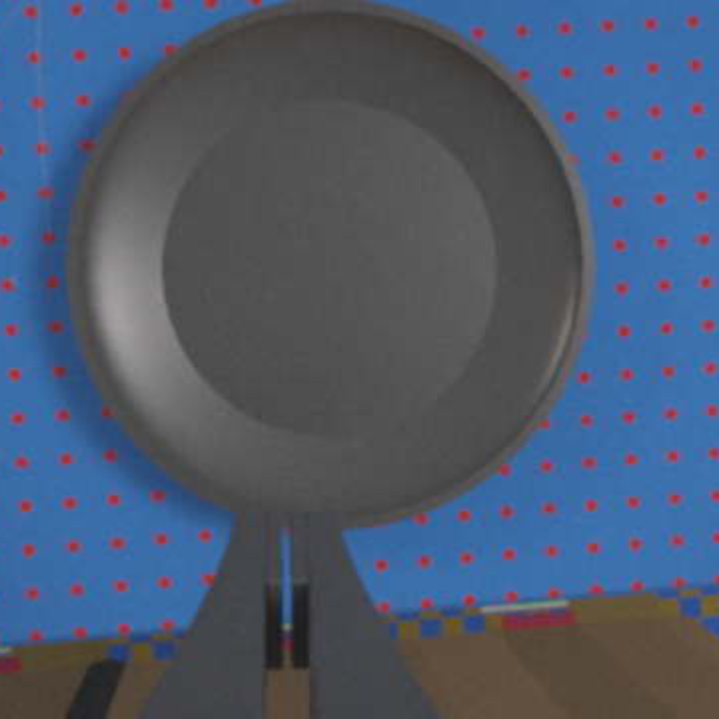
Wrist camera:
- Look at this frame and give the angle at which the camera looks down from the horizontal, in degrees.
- Roughly 83 deg.
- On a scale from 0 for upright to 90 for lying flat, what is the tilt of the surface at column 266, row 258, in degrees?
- Roughly 90 deg.
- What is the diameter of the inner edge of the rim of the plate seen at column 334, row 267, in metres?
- Roughly 0.13 m.
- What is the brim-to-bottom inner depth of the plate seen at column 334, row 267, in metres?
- Roughly 0.01 m.
